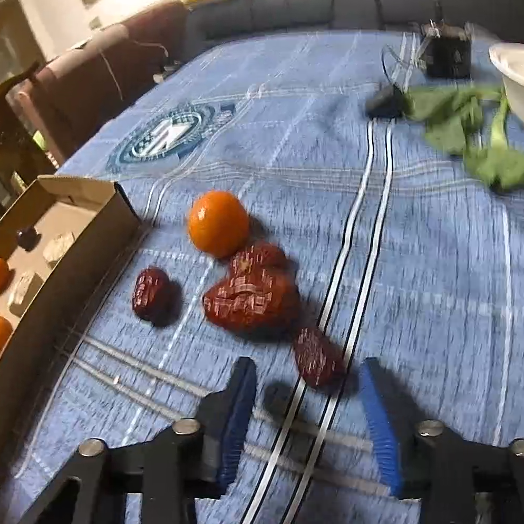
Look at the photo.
Question: I'd like the real length of the red date near x=255, y=302, please. I need it in mm. Digits only.
Answer: 41

Question: how wide the small dark wrinkled date near x=320, y=359 is? I need it in mm. Digits only.
Answer: 17

Question: Judging by the image, how wide do you think the red date near x=255, y=302 is? I need it in mm. Digits only.
Answer: 26

